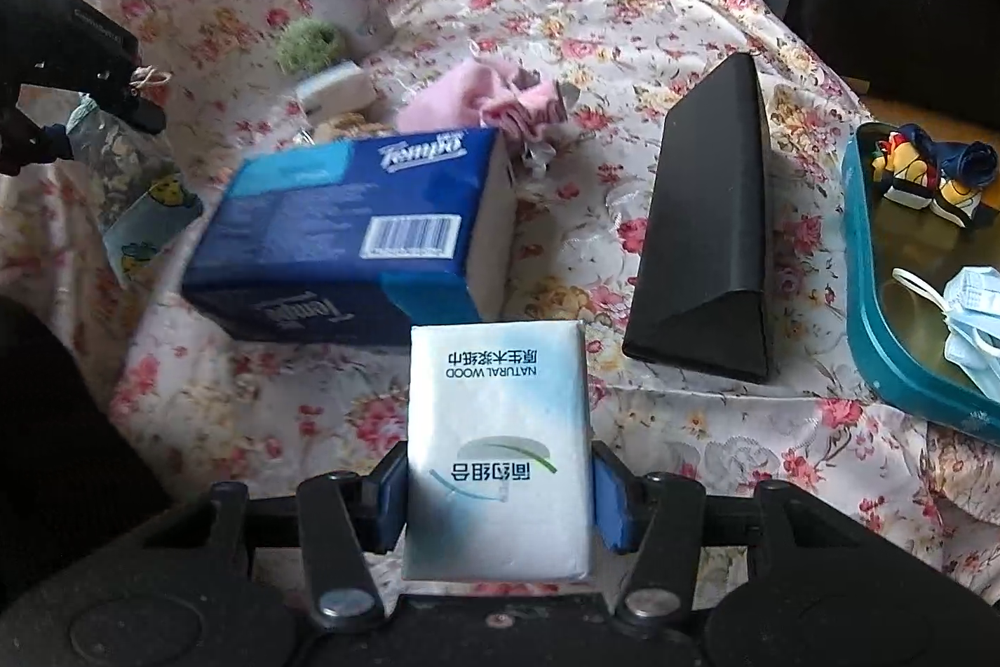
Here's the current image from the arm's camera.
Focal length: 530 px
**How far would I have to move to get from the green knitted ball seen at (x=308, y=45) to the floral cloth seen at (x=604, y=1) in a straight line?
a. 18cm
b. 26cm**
b

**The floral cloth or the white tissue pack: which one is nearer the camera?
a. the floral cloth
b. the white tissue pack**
b

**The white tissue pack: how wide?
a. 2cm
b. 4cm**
b

